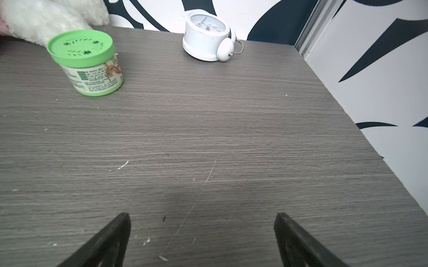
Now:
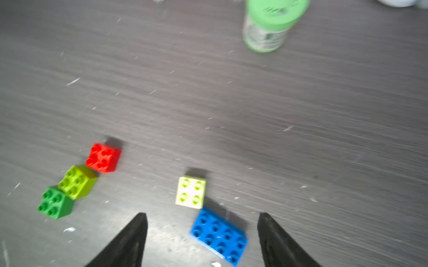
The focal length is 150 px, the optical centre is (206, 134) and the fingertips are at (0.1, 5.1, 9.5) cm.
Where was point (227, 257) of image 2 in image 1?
out of view
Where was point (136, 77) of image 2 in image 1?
out of view
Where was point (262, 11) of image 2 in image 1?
[65, 53]
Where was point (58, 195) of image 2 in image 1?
out of view
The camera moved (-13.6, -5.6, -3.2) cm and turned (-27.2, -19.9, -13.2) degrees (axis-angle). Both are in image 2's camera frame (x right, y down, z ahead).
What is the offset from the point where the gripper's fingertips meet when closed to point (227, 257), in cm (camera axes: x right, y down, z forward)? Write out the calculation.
Same point in image 1: out of view, so can't triangulate
Depth ≈ 16.9 cm
Right of the camera ≈ 2.3 cm
Down from the camera ≈ 13.0 cm
From the fingertips = (right, down, depth) − fingertips = (2.3, 13.0, 16.9) − (0.1, 5.1, 9.5) = (2.2, 7.9, 7.4) cm
Between the fingers? no
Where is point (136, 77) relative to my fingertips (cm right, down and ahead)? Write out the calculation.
Same point in image 1: out of view, so can't triangulate
Depth ≈ 24.1 cm
Right of the camera ≈ -11.3 cm
Down from the camera ≈ -8.6 cm
From the fingertips = (right, down, depth) − fingertips = (-11.3, -8.6, 24.1) − (0.1, 5.1, 9.5) = (-11.4, -13.7, 14.6) cm
Between the fingers? no
